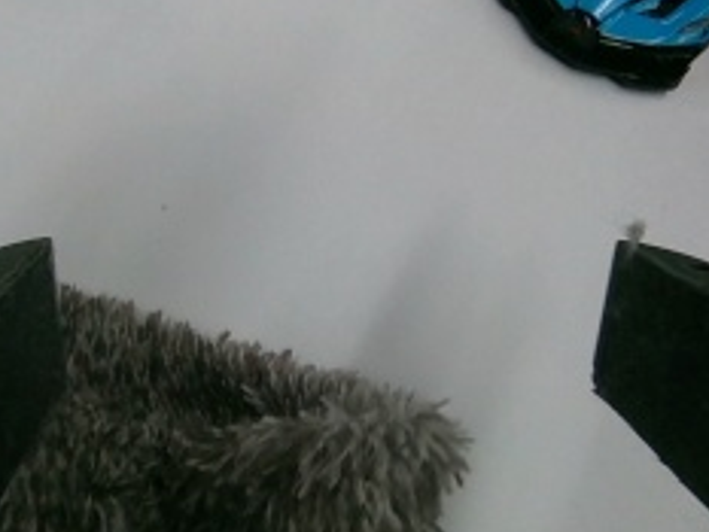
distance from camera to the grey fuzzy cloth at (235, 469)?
~10.1 centimetres
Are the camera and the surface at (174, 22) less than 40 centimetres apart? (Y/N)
Y
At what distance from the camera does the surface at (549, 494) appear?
~15.8 centimetres
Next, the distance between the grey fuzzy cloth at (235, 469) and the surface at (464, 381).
~7.5 centimetres
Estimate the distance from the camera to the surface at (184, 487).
~11.2 centimetres
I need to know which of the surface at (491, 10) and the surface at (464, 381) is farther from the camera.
the surface at (491, 10)
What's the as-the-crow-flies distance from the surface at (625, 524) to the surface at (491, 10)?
~14.6 centimetres
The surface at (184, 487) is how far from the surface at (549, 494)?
~8.6 centimetres
